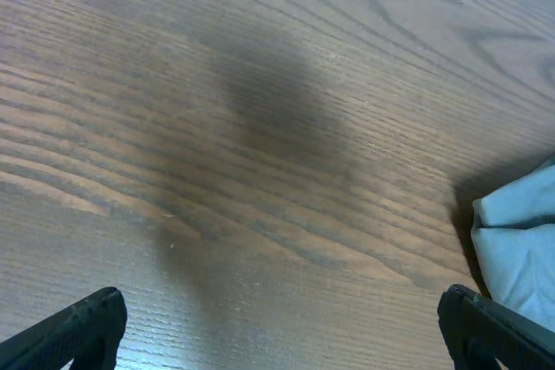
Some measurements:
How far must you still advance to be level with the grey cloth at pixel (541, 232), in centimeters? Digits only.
16.3
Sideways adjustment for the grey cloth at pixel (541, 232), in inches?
8.6 to the right
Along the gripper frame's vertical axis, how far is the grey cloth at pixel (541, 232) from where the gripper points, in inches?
3.4 down
